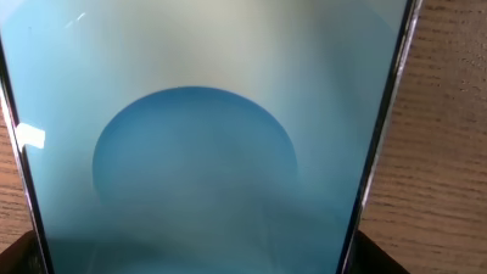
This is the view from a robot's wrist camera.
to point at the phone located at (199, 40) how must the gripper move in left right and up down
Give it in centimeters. 0.1 right, 5.5 up
